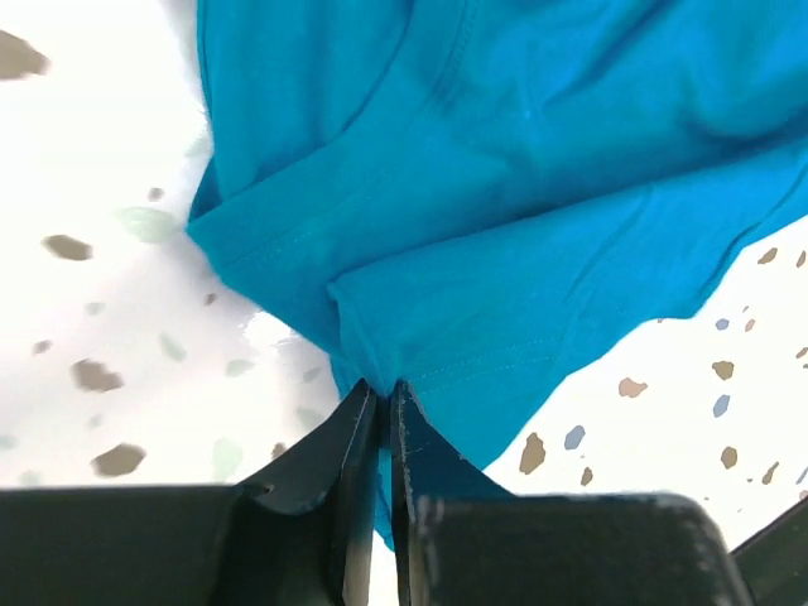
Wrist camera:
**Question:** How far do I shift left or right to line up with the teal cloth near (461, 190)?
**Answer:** right by 2.9cm

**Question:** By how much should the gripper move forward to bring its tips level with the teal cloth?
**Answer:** about 8.7cm

